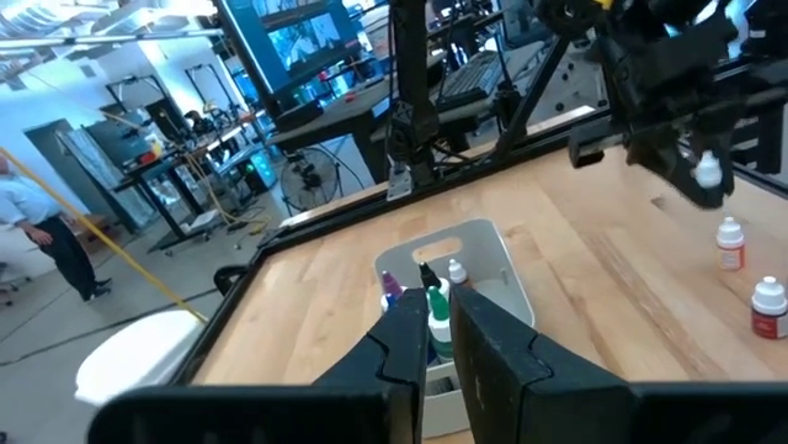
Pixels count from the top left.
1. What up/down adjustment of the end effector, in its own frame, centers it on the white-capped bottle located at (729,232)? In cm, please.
6.3 down
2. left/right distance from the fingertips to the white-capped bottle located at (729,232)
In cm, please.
26.9 to the right
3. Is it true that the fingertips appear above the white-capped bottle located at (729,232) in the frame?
no
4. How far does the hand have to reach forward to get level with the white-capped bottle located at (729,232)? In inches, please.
8.5
